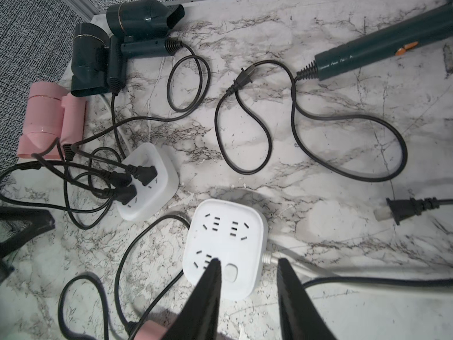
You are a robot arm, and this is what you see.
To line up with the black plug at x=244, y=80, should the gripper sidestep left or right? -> Left.
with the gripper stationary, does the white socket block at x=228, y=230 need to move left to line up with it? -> Nope.
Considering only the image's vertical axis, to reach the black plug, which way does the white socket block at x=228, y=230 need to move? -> Up.
